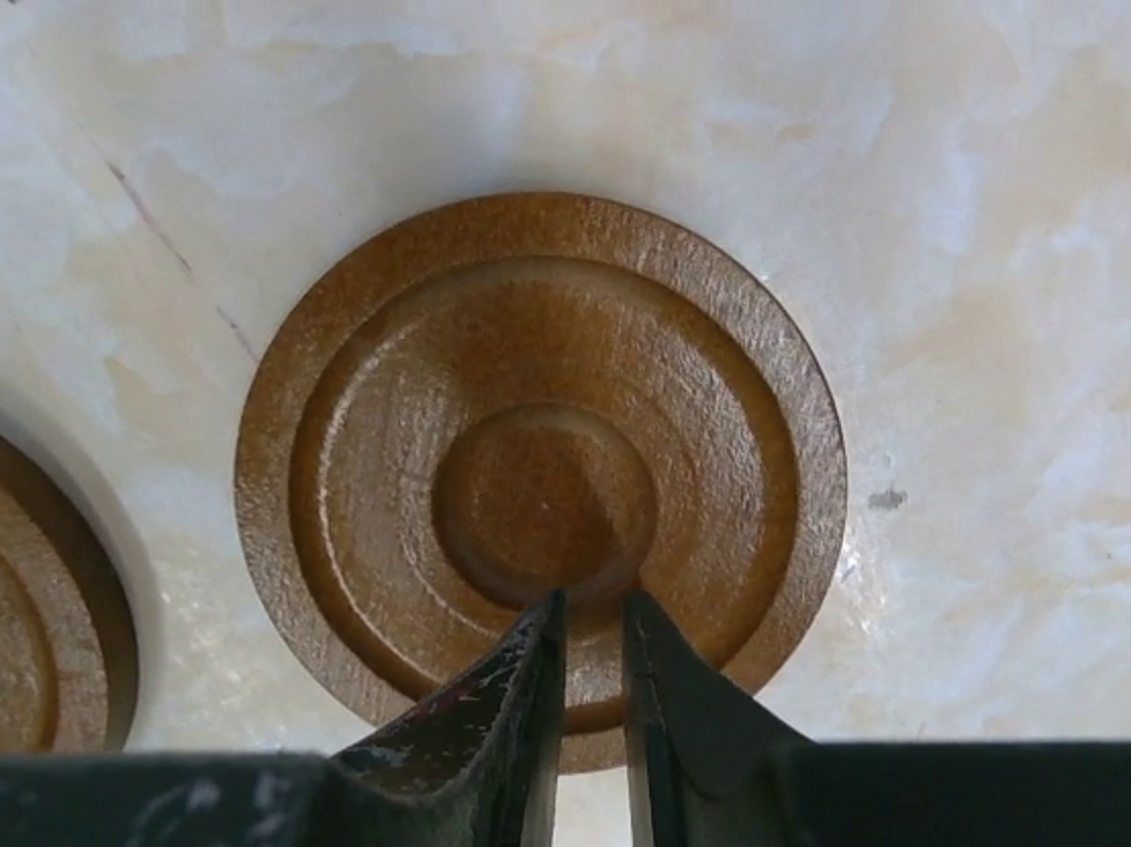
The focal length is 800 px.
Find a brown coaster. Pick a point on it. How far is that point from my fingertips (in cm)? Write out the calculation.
Where the fingertips would meet: at (594, 605), depth ~ 14.9 cm
Brown coaster: at (535, 392), depth ~ 14.2 cm
Ahead = object depth - fingertip depth = 14.2 - 14.9 = -0.7 cm
Right of the fingertips ~ -1.0 cm
Down from the fingertips ~ -3.8 cm
Total distance = sqrt(ahead**2 + right**2 + down**2) = sqrt((-0.7)**2 + (-1.0)**2 + (-3.8)**2) = 4.0 cm
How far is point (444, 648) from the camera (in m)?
0.152
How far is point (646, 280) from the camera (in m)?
0.136
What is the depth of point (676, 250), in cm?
13.4
